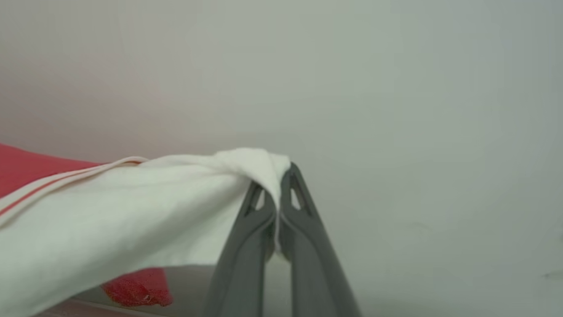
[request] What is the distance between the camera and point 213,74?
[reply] That's 24.9 cm.
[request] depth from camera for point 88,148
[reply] I'd say 29.9 cm.
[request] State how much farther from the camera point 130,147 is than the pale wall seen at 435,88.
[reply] Close to 4.7 cm.
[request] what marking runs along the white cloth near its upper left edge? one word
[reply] Stripe
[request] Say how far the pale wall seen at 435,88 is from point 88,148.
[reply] They're about 33.3 cm apart.
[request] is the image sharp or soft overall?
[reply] It's somewhat soft and blurry.
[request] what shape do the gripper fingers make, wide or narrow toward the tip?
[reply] They taper to a narrow tip.
